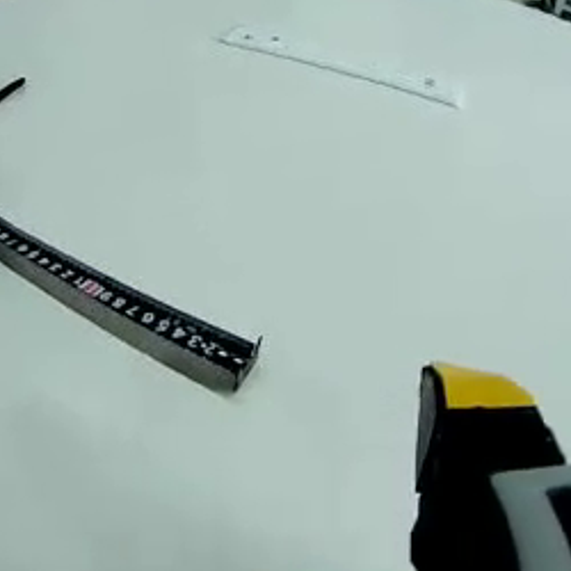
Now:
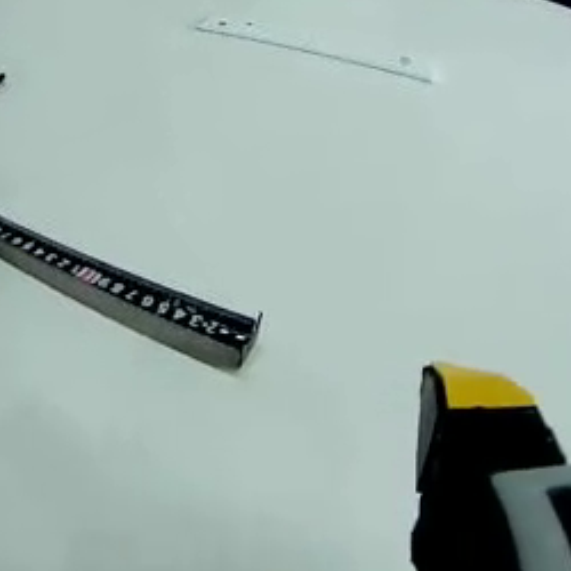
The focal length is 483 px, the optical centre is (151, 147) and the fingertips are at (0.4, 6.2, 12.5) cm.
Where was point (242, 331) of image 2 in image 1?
[240, 354]
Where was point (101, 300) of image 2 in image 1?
[102, 314]
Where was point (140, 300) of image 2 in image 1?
[141, 316]
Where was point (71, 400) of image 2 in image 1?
[65, 413]
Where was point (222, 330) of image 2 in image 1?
[221, 352]
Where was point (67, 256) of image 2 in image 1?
[71, 267]
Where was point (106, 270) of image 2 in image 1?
[108, 284]
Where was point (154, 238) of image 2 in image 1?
[162, 250]
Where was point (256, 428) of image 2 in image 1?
[256, 447]
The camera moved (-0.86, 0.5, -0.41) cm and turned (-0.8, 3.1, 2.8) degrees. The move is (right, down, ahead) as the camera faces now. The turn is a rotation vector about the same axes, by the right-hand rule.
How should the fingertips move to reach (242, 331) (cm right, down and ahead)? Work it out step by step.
Match in image 1: (240, 354)
Lens distortion: too large to triangulate
Depth: about 23.6 cm
Right of the camera: about 4.8 cm
Down from the camera: about 9.6 cm
Offset = (right, down, depth) - fingertips = (4.8, 9.6, 23.6) - (0.4, 6.2, 12.5) = (4.4, 3.4, 11.1) cm
Between the fingers? no
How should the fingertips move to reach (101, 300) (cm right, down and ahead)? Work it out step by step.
Match in image 1: (102, 314)
Lens distortion: small
Without the rotation = (102, 314) rotated by (0.8, -3.1, -2.8) degrees = (84, 310)
Shift in x = 84 - 101 = -17 px
Pixels from centre = 84 - 151 = -67 px
Depth = (focal length * move right - pixels from centre * move ahead) / shift = (483 * (-0.86) - (-67) * (-0.41)) / (-17) = (-415.38 - 27.47) / (-17) = -442.85 / (-17) = 26.1 cm
Right of the camera: about -2.8 cm
Down from the camera: about 8.6 cm
Offset = (right, down, depth) - fingertips = (-2.8, 8.6, 26.1) - (0.4, 6.2, 12.5) = (-3.2, 2.4, 13.6) cm
Between the fingers? no
